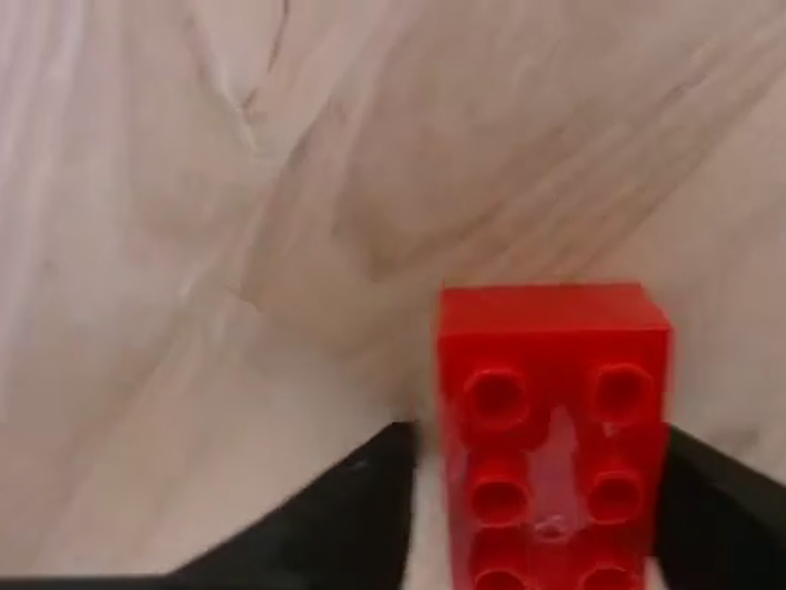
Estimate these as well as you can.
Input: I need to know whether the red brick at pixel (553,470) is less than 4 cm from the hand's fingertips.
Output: Yes
